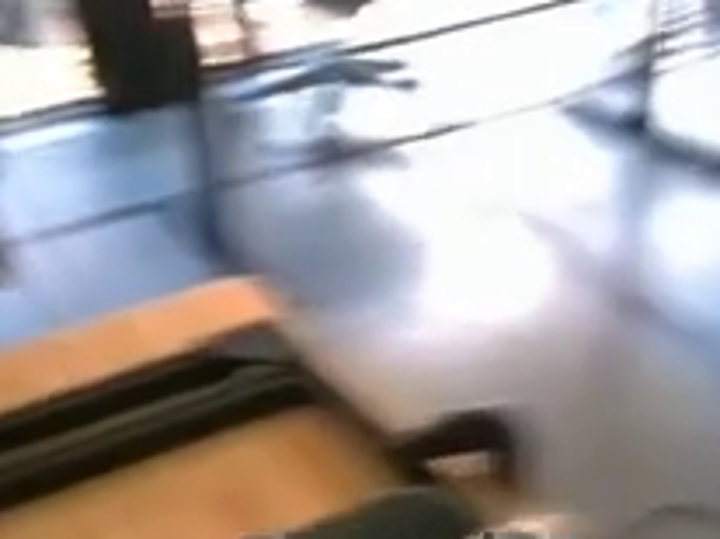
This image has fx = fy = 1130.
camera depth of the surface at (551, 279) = 2.65 m
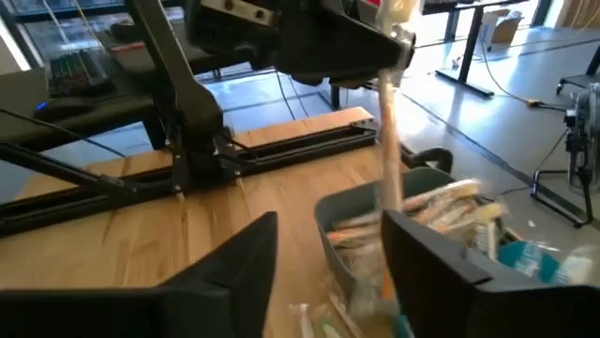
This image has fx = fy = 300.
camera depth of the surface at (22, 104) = 0.74 m
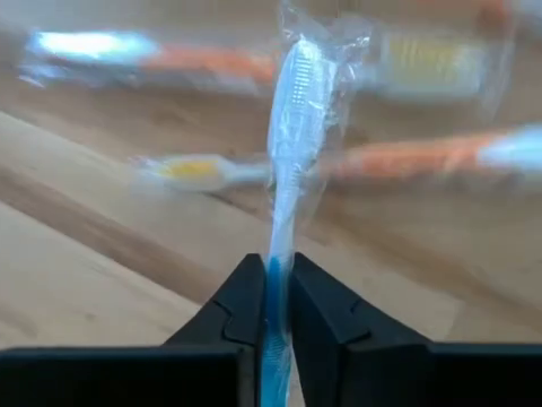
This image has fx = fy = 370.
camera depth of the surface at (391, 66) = 0.13 m
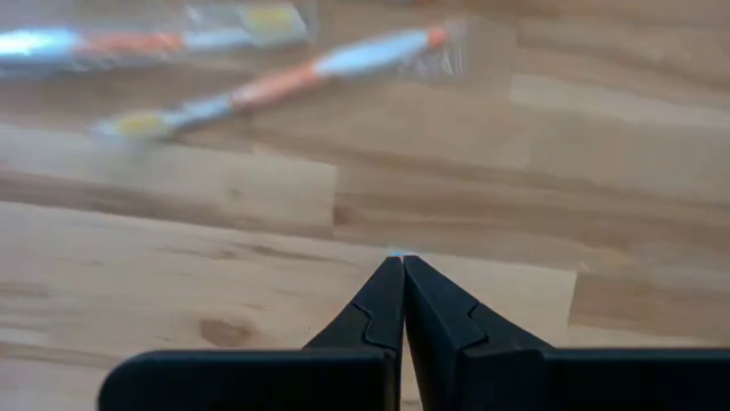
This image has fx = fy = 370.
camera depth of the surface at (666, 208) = 0.20 m
